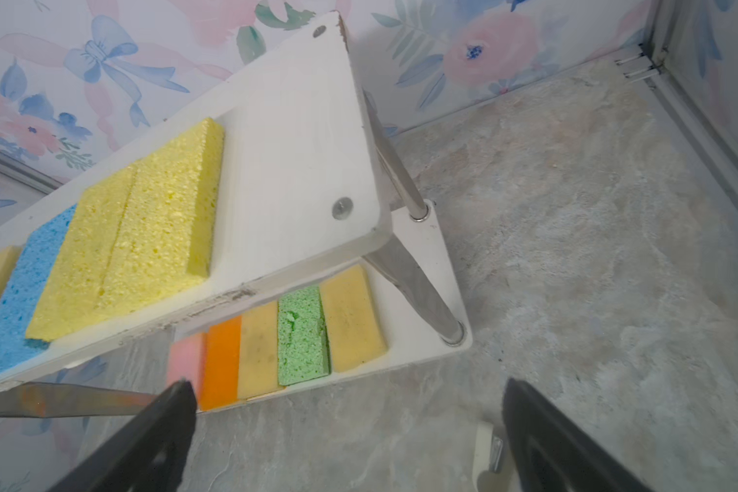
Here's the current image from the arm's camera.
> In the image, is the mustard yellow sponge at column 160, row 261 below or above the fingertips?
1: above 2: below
1
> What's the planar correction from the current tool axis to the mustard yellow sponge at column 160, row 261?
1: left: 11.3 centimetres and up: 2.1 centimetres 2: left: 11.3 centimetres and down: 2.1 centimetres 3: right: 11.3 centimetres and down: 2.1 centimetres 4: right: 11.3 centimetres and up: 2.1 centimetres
2
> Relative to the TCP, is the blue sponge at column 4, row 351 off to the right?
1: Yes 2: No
2
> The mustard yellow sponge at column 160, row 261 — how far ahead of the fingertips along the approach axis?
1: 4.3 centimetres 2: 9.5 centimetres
2
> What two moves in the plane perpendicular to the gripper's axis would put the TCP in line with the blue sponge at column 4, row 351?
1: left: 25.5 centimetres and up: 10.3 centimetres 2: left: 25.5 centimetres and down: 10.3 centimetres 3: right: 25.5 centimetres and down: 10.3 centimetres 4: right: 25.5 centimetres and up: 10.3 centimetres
2
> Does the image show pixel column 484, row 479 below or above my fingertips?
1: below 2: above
1
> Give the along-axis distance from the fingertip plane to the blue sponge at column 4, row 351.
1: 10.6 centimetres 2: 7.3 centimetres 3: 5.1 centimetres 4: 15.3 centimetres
1
